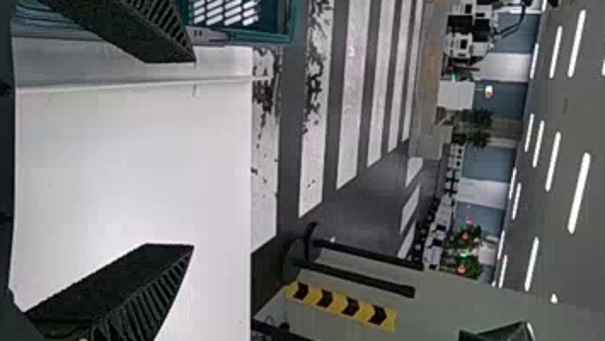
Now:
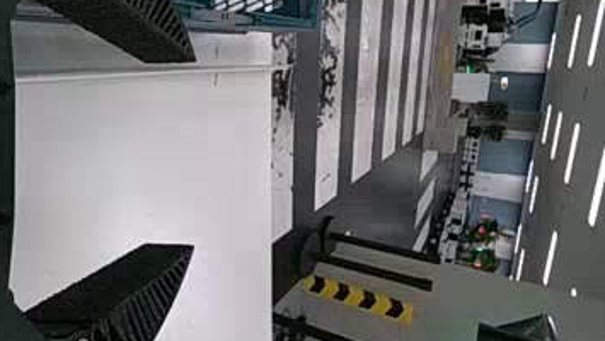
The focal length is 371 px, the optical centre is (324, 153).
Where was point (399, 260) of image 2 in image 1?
[383, 266]
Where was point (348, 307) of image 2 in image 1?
[331, 314]
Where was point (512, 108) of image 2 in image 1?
[496, 116]
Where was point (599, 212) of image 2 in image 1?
[578, 219]
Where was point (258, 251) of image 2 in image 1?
[237, 258]
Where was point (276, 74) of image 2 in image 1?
[261, 81]
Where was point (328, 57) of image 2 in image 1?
[314, 63]
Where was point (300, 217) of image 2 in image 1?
[284, 223]
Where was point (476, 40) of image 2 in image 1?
[461, 48]
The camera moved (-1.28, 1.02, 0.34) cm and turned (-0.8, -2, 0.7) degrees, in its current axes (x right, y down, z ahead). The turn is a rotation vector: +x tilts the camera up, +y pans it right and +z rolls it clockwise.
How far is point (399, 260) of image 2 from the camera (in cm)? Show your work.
In image 1: (383, 266)
Lens distortion: small
Without the rotation = (383, 266) rotated by (0.8, 2, -0.7) degrees = (397, 260)
Parallax in x = 397 - 399 = -2 px, too small to triangulate
Depth by eye ≈ 308.8 cm
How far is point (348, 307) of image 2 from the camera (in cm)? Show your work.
In image 1: (331, 314)
Lens distortion: small
Without the rotation = (331, 314) rotated by (0.8, 2, -0.7) degrees = (346, 308)
Parallax in x = 346 - 348 = -2 px, too small to triangulate
Depth by eye ≈ 256.2 cm
